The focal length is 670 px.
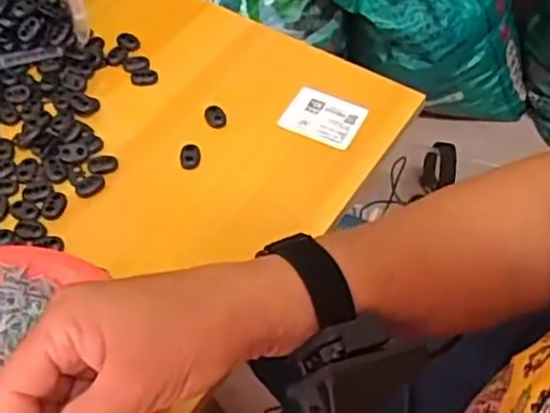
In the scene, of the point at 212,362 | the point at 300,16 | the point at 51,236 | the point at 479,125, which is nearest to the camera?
the point at 212,362

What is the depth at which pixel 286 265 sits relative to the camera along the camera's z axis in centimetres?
31.4

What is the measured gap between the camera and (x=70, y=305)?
0.287 meters

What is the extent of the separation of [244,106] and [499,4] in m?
0.701

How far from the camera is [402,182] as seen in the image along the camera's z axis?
1194 millimetres

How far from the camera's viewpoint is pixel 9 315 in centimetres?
41.9

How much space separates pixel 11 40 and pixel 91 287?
332 mm

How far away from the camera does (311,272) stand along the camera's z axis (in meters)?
0.322

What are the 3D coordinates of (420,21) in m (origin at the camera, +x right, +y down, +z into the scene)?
(0.219, -0.279, 1.018)

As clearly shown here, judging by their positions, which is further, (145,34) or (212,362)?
(145,34)

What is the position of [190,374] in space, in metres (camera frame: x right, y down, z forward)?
(-0.036, 0.071, 0.285)

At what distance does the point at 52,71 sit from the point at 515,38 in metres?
0.831

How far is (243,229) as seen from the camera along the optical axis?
0.480m

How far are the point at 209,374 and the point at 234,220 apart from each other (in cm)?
20.5

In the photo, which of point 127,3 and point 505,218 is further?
point 127,3

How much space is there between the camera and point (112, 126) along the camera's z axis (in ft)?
1.730

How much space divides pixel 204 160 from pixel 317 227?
0.100m

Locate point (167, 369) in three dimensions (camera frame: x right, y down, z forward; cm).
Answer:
(-4.5, 6.9, 28.2)

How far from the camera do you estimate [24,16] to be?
54.4 cm

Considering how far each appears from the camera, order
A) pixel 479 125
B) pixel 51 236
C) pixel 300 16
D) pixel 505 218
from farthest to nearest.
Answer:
pixel 479 125 > pixel 300 16 > pixel 51 236 > pixel 505 218

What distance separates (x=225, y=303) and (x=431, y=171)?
2.866ft

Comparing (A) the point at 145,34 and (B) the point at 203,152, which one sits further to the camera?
(A) the point at 145,34

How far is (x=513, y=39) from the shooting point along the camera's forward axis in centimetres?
112.1
